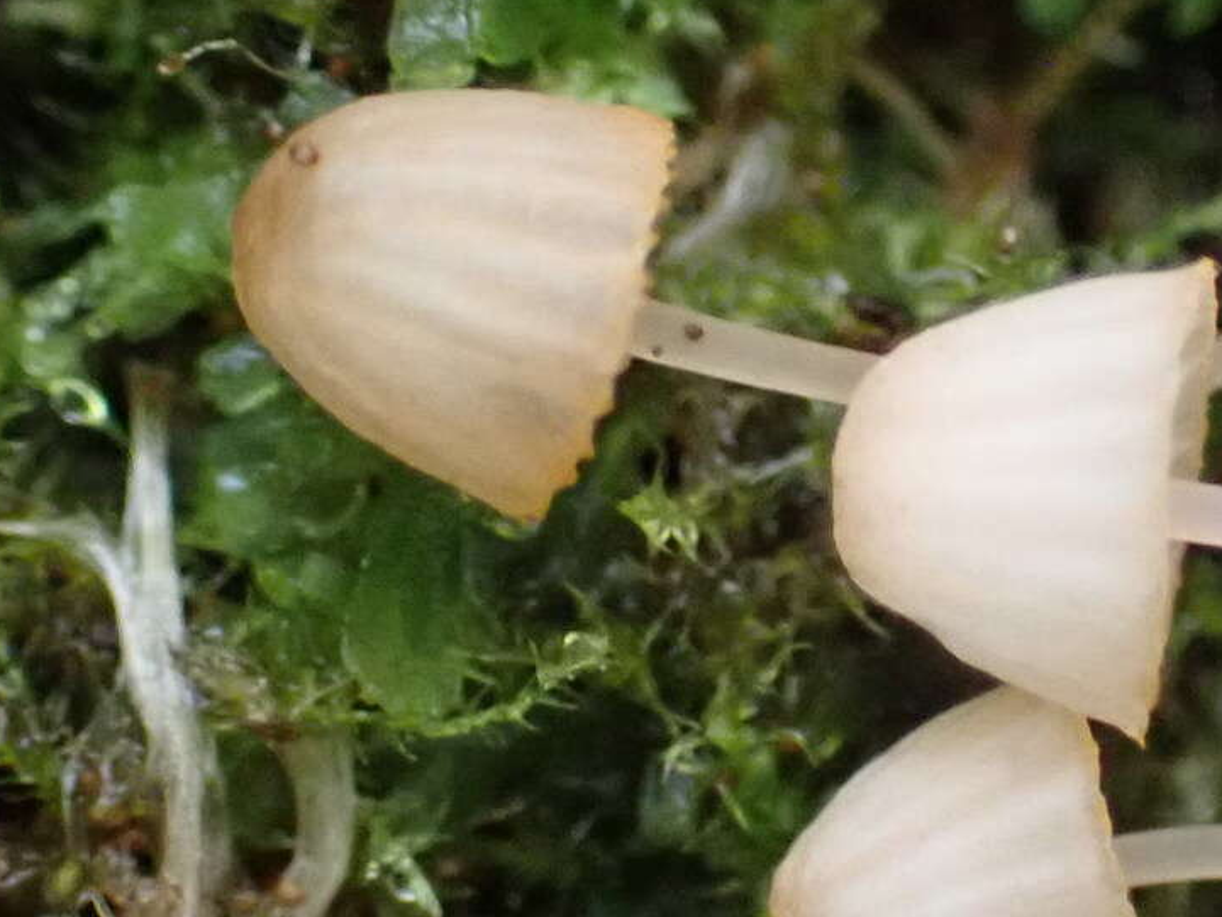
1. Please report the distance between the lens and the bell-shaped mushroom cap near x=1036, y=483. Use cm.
6 cm
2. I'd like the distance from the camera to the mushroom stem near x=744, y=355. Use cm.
6 cm
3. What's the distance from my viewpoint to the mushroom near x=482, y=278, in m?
0.06 m
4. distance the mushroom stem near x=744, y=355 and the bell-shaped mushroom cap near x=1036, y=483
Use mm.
7 mm
